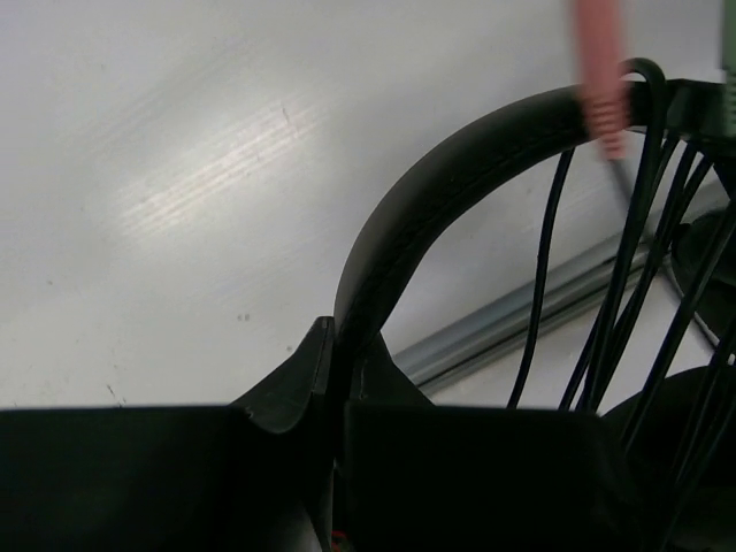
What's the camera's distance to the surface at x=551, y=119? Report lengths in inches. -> 3.9 in
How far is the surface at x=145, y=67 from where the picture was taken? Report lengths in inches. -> 10.7 in
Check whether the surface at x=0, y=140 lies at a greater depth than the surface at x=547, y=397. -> no
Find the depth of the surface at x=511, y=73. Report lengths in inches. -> 11.2 in
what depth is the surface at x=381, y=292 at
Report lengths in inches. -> 4.3 in
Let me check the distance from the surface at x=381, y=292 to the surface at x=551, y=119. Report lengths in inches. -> 2.2 in
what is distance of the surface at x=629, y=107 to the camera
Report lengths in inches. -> 4.0 in
